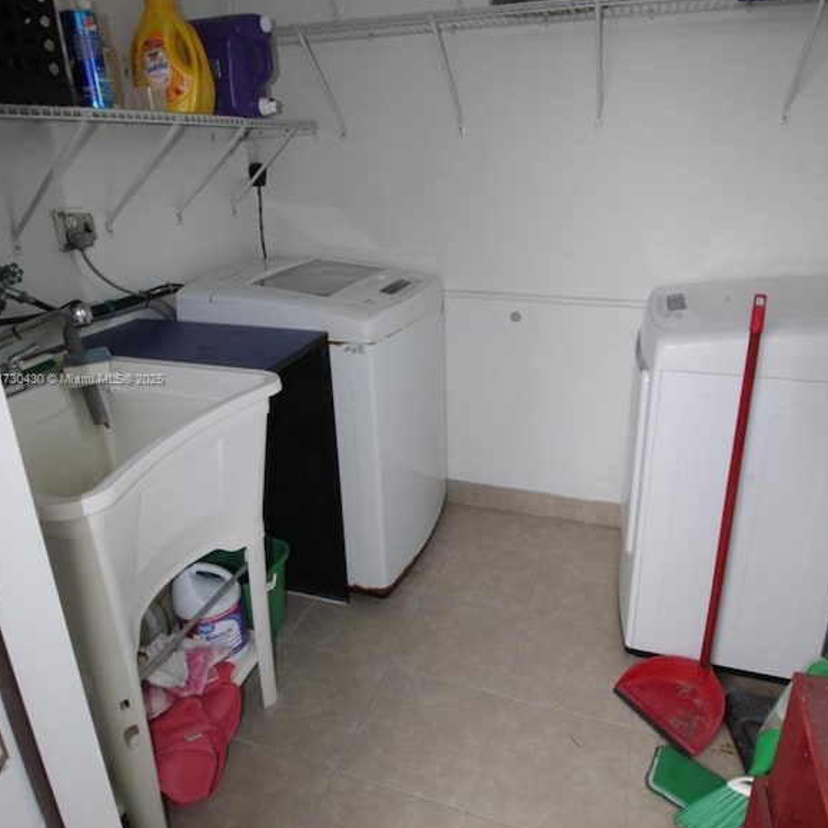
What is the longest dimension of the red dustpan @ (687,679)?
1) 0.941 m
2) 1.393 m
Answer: 1
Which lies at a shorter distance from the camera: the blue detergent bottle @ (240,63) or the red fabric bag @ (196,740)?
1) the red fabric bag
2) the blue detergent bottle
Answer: 1
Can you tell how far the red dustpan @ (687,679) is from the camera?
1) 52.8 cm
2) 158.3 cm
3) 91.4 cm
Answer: 2
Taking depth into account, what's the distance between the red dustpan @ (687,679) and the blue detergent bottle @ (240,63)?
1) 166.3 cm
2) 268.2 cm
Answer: 1
